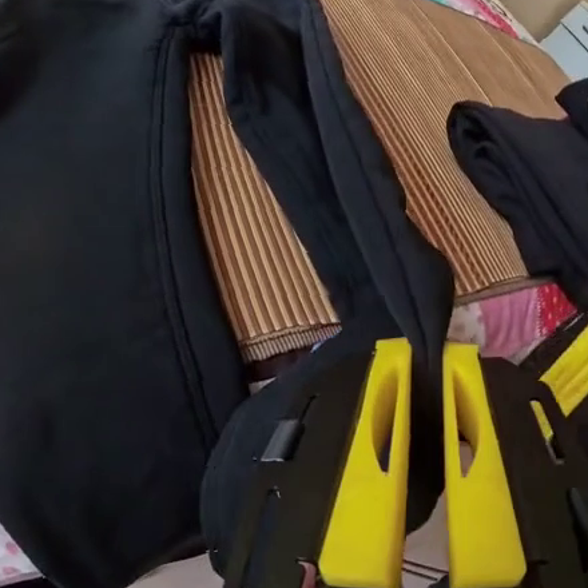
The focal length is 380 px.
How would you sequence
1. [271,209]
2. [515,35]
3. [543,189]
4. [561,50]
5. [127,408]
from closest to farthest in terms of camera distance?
1. [127,408]
2. [271,209]
3. [543,189]
4. [515,35]
5. [561,50]

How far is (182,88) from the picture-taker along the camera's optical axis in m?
0.386

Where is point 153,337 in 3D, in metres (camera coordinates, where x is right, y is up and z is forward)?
(-0.104, -0.028, 0.277)

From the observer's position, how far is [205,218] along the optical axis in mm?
349

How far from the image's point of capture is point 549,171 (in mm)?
530

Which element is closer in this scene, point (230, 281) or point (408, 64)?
point (230, 281)

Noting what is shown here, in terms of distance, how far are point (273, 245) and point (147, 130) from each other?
6.76 inches

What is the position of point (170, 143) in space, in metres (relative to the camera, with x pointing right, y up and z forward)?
(-0.124, 0.141, 0.355)

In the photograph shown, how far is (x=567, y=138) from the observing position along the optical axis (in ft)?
1.896

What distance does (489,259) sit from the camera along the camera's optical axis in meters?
0.516

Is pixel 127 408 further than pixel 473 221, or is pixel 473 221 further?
pixel 473 221

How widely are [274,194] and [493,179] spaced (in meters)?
0.416

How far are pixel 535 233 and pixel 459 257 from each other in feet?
0.595

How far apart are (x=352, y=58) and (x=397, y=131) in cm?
21.0

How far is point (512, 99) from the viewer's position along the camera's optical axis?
859 millimetres

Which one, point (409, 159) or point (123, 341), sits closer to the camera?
point (123, 341)

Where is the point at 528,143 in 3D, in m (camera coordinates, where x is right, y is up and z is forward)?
(0.381, 0.281, 0.548)

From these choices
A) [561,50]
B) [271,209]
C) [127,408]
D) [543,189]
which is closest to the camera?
[127,408]

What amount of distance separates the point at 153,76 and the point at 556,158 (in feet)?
2.056

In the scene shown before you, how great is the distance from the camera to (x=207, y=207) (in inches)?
13.99

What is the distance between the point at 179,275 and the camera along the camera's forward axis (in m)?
0.302

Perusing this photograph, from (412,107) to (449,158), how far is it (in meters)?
0.129

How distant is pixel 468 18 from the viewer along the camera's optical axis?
112.1 cm
